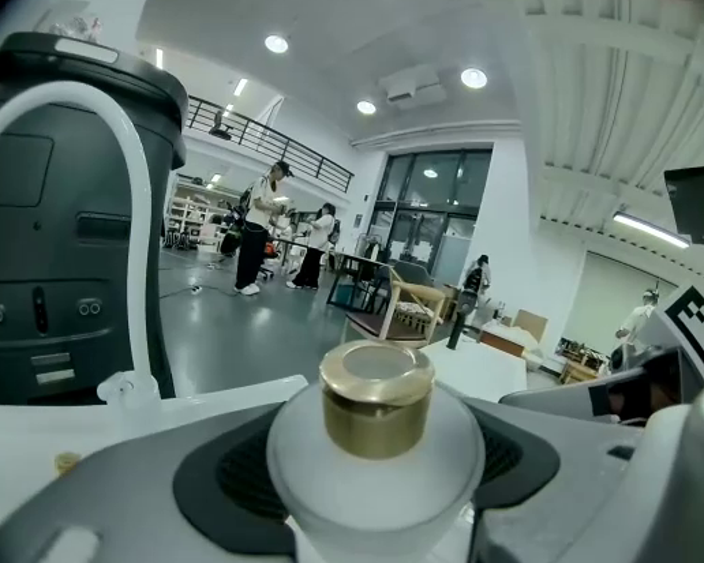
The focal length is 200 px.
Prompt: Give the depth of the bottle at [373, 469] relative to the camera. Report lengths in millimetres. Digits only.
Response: 59

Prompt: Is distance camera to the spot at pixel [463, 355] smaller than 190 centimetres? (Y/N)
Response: Y.

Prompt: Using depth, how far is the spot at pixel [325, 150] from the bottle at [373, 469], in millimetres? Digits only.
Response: 7069

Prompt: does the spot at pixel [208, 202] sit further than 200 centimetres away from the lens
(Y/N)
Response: Y.

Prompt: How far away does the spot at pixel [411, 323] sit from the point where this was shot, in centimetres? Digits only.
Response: 129

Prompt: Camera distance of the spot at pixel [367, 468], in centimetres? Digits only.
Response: 6

